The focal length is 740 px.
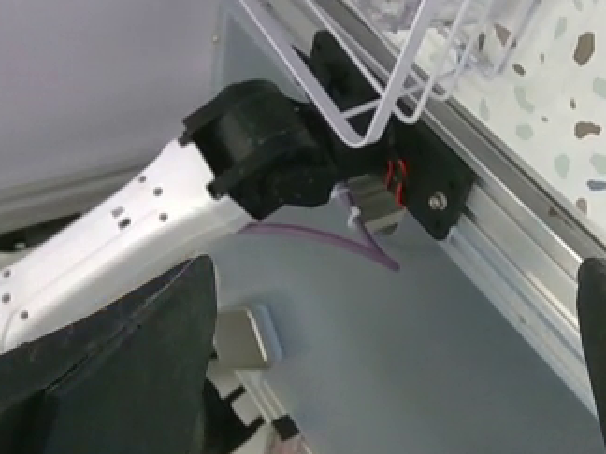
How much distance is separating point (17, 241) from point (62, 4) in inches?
10.60

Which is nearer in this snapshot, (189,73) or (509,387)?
(509,387)

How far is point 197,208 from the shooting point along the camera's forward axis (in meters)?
0.49

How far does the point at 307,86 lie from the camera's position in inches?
19.61

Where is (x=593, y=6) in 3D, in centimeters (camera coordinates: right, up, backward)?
(15.9, 12.1, -38.1)

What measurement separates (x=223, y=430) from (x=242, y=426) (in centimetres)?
8.3

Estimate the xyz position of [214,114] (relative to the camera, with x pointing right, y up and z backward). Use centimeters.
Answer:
(-5.8, 7.5, -50.1)

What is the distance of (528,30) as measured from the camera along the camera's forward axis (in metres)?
0.43

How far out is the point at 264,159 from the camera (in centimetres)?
47.8

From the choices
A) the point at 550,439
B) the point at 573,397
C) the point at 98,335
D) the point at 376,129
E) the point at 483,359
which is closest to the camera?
the point at 98,335

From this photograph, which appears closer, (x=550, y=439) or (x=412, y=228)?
(x=550, y=439)

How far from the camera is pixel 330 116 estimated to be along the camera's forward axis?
47.7 cm

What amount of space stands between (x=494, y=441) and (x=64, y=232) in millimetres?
354

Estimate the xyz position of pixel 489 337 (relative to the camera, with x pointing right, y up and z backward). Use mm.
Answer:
(139, -82, -541)

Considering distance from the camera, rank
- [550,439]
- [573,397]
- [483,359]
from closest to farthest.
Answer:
[573,397]
[550,439]
[483,359]

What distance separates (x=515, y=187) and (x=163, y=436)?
1.297 feet

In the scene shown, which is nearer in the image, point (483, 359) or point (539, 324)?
point (539, 324)

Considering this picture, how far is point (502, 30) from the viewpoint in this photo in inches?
17.48

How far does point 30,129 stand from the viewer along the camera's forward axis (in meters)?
0.78

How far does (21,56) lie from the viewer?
714mm

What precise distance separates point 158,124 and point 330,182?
1.301 feet

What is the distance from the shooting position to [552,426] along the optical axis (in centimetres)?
50.8

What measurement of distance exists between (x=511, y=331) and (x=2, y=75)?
0.52 m
